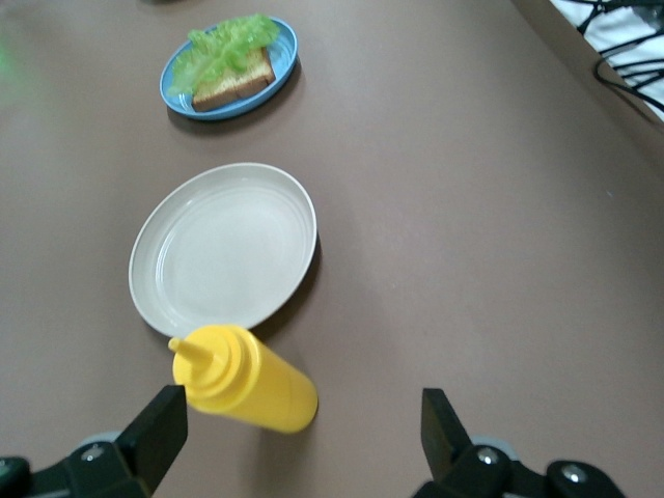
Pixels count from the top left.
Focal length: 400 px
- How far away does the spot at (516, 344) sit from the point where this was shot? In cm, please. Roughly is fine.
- About 31 cm.
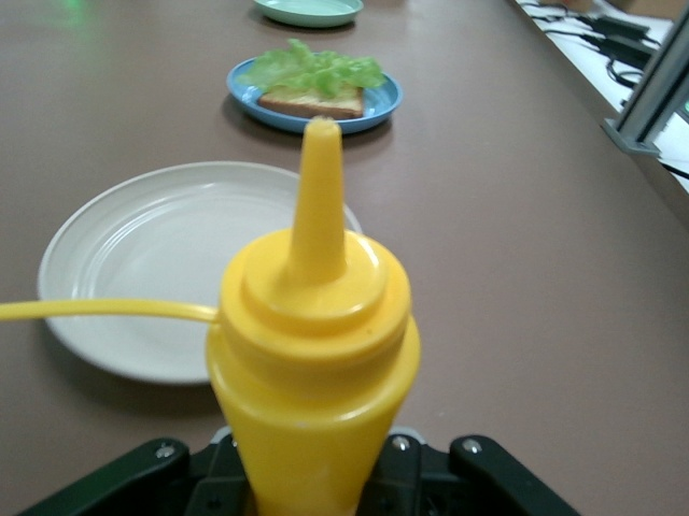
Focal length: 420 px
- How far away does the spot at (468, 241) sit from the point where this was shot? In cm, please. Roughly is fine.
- About 34 cm.
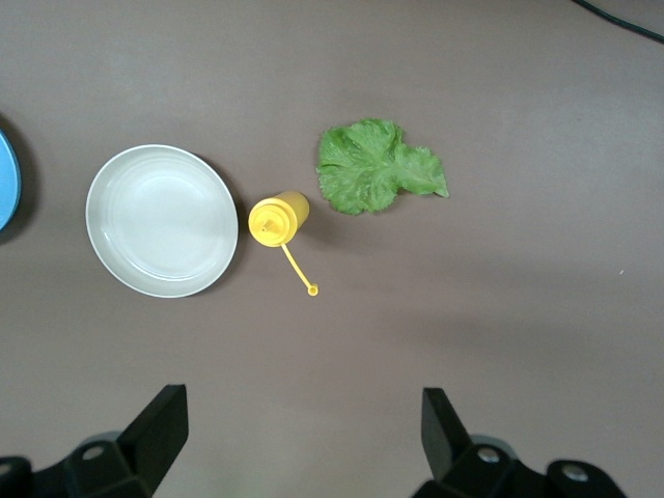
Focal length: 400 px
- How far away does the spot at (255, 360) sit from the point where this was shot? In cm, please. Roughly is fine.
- About 58 cm.
